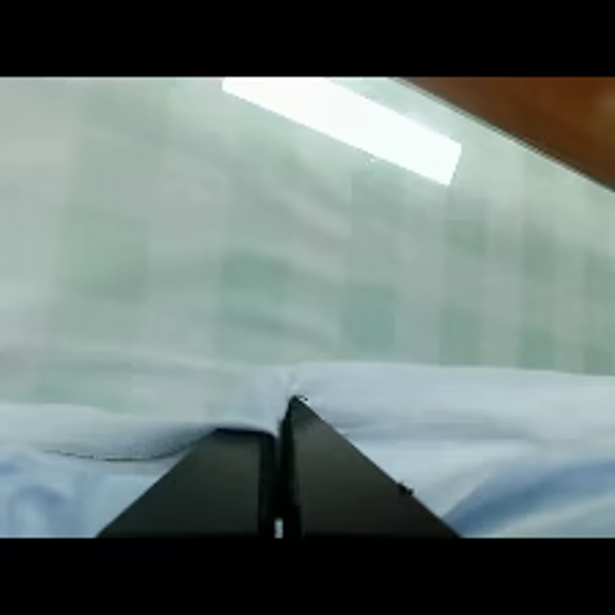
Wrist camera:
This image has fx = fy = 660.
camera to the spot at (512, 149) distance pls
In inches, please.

18 inches

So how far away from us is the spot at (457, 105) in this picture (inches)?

17 inches

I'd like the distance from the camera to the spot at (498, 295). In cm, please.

44 centimeters

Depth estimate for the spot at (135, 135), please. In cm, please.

31 centimeters

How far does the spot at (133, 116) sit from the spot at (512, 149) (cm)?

28 centimeters

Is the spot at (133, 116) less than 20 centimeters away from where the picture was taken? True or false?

false

